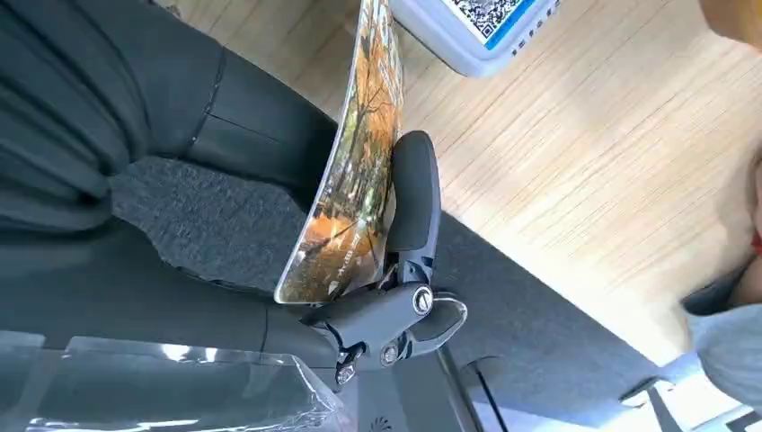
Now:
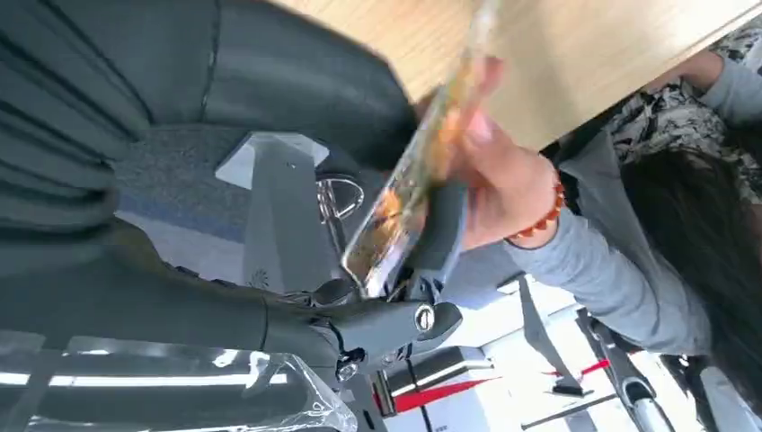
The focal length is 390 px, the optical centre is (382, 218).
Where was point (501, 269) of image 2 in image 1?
[622, 377]
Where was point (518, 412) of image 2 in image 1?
out of view
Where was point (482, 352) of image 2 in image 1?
out of view
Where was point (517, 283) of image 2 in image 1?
[645, 393]
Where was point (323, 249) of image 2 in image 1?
[445, 386]
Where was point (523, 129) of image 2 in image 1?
out of view
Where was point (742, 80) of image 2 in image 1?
out of view
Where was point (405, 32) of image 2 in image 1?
[681, 194]
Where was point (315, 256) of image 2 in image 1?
[439, 396]
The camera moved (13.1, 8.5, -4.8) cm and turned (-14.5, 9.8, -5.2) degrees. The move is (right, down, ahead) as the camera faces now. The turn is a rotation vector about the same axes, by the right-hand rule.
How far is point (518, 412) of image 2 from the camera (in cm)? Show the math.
Same point in image 1: out of view, so can't triangulate
Estimated depth ≈ 432.6 cm
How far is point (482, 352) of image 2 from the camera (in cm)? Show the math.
Same point in image 1: out of view, so can't triangulate
Estimated depth ≈ 485.0 cm
